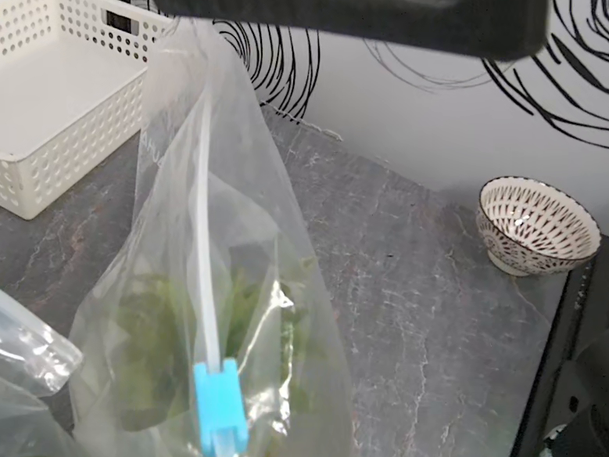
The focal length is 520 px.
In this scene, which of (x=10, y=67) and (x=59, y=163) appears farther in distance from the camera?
(x=10, y=67)

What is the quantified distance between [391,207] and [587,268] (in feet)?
0.69

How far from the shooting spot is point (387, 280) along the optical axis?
0.55 metres

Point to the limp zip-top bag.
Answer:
(280, 269)

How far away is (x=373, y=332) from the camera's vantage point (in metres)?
0.50

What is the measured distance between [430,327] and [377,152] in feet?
0.99

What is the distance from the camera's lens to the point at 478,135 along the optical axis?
2.223 ft

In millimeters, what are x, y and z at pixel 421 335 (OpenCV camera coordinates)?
(102, 92, 508)

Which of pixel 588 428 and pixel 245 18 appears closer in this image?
pixel 245 18

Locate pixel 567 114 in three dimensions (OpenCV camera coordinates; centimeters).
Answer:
(27.5, -11.5, 62.3)

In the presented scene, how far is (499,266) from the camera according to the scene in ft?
1.94

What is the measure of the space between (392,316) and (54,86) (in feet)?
1.66

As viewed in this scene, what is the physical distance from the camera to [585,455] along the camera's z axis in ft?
1.31

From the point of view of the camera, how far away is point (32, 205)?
487 millimetres

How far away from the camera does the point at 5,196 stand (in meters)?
0.48

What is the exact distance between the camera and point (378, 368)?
18.55 inches

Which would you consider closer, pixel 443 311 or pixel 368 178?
pixel 443 311

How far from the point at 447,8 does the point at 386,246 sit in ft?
1.58
